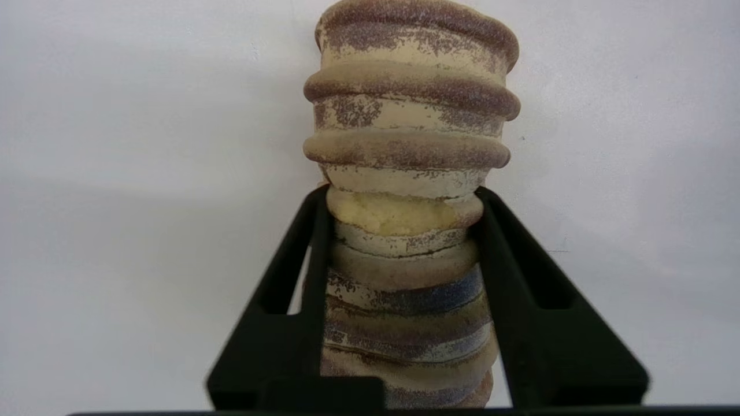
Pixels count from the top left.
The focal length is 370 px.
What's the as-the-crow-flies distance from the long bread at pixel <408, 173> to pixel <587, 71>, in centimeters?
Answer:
That's roughly 8.0 centimeters.
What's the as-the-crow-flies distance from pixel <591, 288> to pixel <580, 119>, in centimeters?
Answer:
That's roughly 6.8 centimeters.
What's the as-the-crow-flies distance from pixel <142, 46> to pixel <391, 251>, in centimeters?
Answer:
That's roughly 11.5 centimeters.
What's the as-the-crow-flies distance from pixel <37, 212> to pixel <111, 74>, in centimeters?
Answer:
That's roughly 6.7 centimeters.
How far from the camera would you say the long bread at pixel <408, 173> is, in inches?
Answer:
Its depth is about 4.1 inches.
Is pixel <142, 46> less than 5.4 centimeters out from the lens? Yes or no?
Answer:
no
